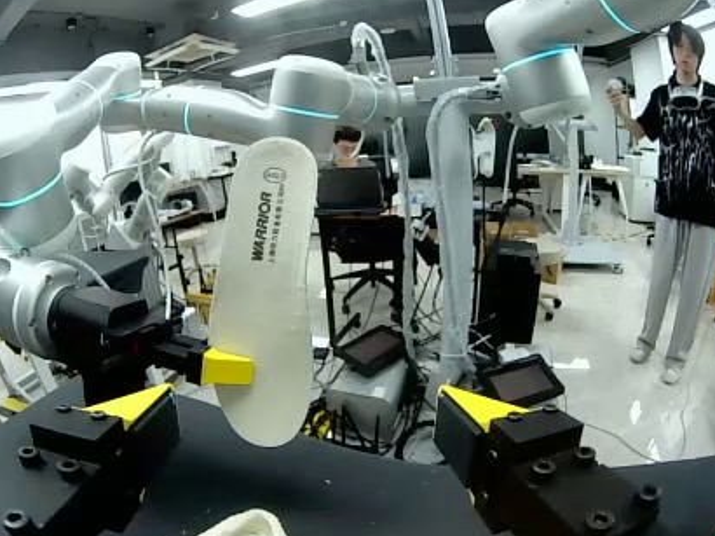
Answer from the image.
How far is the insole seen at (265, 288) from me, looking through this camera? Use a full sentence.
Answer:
From the lens, the insole seen at (265, 288) is about 27 centimeters away.
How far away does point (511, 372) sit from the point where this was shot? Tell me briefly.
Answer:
The z-distance from the camera to point (511, 372) is 111 centimeters.
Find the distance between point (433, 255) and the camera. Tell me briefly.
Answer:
The distance between the lens and point (433, 255) is 205 centimeters.
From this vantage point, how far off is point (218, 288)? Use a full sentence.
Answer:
In this image, the depth of point (218, 288) is roughly 27 centimeters.
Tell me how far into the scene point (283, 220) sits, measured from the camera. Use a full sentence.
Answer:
In this image, the depth of point (283, 220) is roughly 27 centimeters.
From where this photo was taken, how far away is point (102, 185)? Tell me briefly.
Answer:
From the lens, point (102, 185) is about 116 centimeters away.
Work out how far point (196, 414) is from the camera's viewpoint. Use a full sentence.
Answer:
Relative to the camera, point (196, 414) sits at a depth of 46 centimeters.
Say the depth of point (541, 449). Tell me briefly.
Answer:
By my estimate, point (541, 449) is 7 centimeters from the camera.
